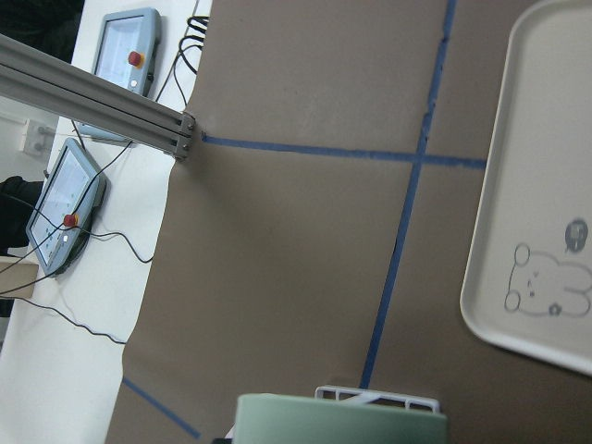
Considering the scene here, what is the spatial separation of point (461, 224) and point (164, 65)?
0.740m

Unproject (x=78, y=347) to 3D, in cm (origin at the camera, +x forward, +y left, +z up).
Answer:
(96.9, 49.3, -27.7)

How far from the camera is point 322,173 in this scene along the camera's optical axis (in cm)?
52.1

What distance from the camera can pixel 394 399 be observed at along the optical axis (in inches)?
16.60

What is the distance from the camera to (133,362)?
674 mm

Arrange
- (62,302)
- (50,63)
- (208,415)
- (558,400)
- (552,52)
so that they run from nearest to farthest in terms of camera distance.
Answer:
(558,400) < (552,52) < (50,63) < (208,415) < (62,302)

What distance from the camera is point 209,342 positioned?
1.929ft

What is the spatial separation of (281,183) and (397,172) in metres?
0.157

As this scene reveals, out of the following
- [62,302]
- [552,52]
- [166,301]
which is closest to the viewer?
[552,52]

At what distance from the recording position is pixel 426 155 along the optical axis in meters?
0.448

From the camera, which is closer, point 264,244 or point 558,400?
point 558,400

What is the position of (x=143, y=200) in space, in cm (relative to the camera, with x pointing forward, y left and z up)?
(90.9, 32.2, 5.1)

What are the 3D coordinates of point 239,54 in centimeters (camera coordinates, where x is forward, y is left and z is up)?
(63.9, 8.5, 25.3)

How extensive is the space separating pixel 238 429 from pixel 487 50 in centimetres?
42.7

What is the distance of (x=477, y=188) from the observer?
41.4cm

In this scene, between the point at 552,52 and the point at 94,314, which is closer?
the point at 552,52

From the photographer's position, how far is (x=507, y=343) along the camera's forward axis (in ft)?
1.241

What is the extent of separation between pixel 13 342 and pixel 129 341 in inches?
27.31

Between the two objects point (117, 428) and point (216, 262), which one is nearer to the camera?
point (216, 262)

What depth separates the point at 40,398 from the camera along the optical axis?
3.367 ft

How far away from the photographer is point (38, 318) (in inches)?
42.96

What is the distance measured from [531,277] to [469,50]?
235 millimetres

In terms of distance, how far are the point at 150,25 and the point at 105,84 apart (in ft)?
1.438
